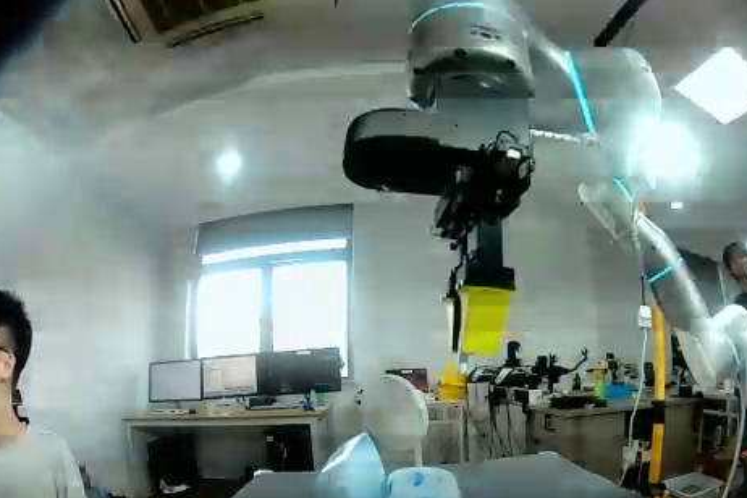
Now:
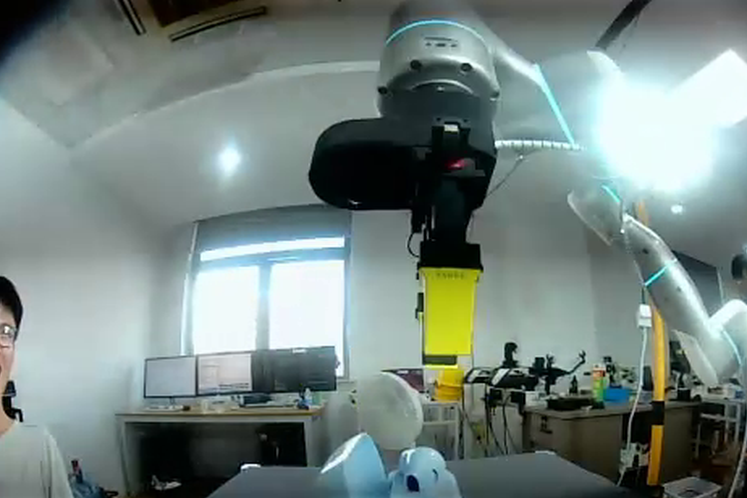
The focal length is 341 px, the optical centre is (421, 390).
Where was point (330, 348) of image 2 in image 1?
[334, 349]
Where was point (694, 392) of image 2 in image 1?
[695, 388]
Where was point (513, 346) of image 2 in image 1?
[516, 345]
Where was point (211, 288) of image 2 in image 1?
[213, 292]
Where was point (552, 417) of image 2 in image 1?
[555, 416]
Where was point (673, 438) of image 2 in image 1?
[674, 435]
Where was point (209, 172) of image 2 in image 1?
[209, 176]
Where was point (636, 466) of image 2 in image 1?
[638, 462]
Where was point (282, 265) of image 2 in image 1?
[284, 268]
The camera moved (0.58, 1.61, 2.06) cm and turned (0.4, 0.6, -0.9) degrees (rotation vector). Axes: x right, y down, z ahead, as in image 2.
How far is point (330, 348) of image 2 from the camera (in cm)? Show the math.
Match in image 1: (334, 349)
Lens distortion: small
Corrected for the turn = (334, 349) rotated by (-0.4, -0.6, 0.9) degrees = (331, 350)
Shift in y = 350 - 348 = 2 px, too small to triangulate
Depth ≈ 243.0 cm
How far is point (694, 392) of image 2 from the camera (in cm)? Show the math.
Match in image 1: (695, 388)
Lens distortion: too large to triangulate
Depth ≈ 165.1 cm
